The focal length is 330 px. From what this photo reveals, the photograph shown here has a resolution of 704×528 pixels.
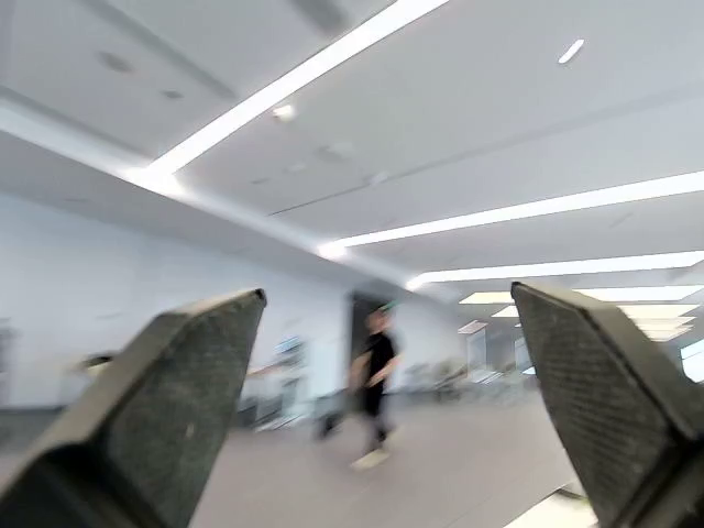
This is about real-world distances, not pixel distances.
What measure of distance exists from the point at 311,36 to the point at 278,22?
0.152 metres

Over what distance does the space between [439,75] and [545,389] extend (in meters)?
1.934

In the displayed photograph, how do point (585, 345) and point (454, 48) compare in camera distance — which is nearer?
point (585, 345)

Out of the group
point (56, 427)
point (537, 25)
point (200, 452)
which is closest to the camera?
point (56, 427)

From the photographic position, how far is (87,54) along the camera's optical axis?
1718 millimetres

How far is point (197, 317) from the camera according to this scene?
0.217 feet

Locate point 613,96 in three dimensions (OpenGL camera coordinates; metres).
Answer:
(1.228, 0.939, -1.678)

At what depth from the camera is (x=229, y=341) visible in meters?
0.075

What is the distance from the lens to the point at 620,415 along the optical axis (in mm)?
57

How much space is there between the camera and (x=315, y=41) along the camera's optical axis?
1572 mm

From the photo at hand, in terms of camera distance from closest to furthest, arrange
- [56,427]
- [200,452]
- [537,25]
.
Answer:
[56,427] → [200,452] → [537,25]

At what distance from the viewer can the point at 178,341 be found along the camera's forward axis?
0.061 meters

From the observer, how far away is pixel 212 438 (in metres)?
0.069

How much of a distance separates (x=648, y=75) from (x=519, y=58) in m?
0.621

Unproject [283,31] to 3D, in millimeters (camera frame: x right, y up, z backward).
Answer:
(-403, 1154, -1537)

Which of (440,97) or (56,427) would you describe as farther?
(440,97)

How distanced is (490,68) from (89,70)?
214.1cm

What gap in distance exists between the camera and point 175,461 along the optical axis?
0.197 ft

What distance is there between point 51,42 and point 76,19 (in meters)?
0.262

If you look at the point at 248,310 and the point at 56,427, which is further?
the point at 248,310

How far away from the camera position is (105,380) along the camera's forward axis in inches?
2.12

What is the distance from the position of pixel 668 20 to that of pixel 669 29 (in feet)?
0.154

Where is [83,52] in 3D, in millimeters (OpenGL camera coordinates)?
(-1498, 1194, -1706)
